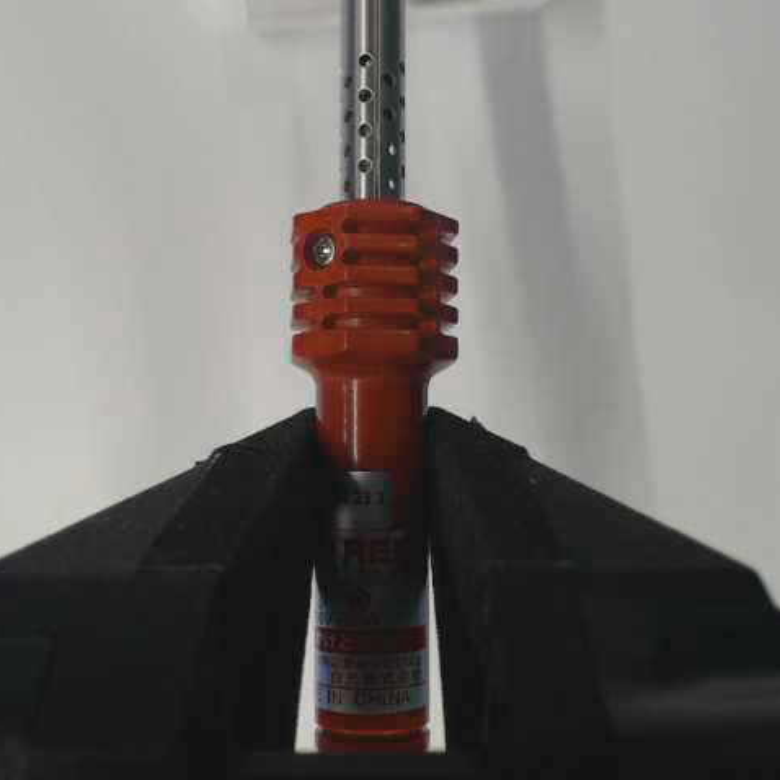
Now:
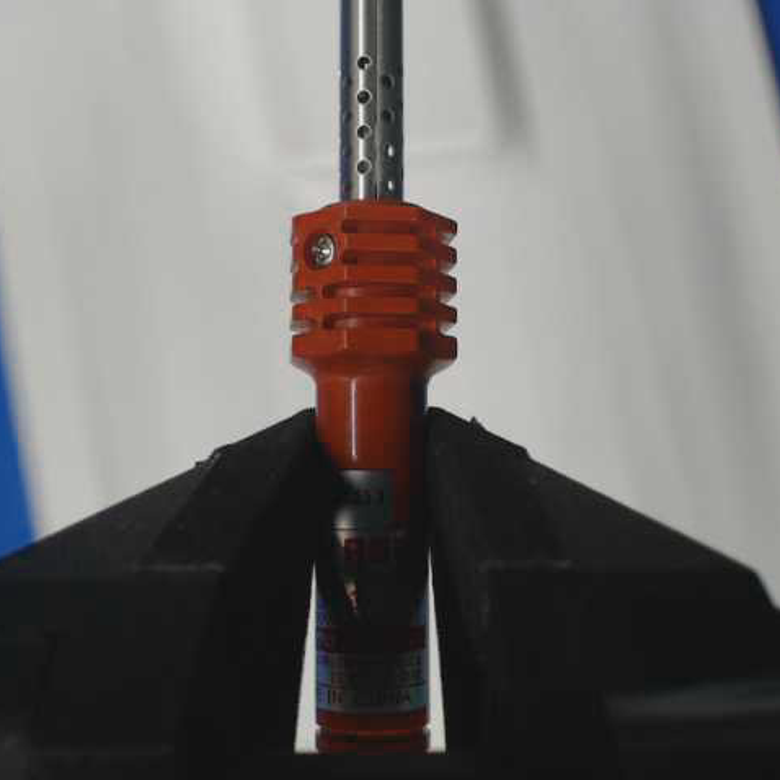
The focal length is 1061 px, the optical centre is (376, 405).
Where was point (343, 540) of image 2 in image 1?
moved
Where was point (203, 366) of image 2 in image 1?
[110, 303]
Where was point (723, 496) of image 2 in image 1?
[766, 498]
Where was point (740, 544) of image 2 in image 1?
[776, 555]
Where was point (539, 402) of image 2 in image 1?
[551, 371]
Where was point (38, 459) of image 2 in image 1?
out of view
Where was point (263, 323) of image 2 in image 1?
[192, 248]
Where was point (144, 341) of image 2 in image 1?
[29, 265]
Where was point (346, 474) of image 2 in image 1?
moved
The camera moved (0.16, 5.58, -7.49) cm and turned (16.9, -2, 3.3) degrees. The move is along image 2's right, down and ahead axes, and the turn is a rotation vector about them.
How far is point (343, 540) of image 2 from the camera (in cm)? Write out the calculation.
Same point in image 1: it moved, so can't triangulate
Estimated depth ≈ 14.8 cm
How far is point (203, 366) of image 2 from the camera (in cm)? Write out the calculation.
Same point in image 1: (110, 303)
Lens distortion: small
With the camera's turn undone = (110, 303) rotated by (-16.9, 2, -3.3) degrees = (149, 633)
Parallax in y = 633 - 366 = 267 px
Pixels from centre = 633 - 405 = 228 px
Depth = (focal length · move down - pixels from centre · move ahead) / parallax = (1061 · 5.58 - 228 · (-7.49)) / 267 = (5920.38 - (-1707.72)) / 267 = 7628.1 / 267 = 28.6 cm
